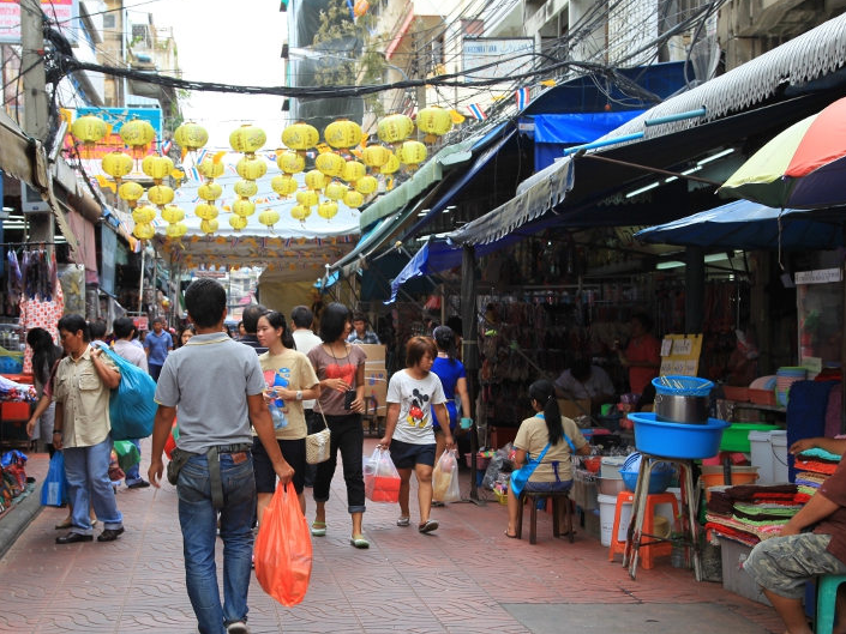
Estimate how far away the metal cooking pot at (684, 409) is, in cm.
653.9
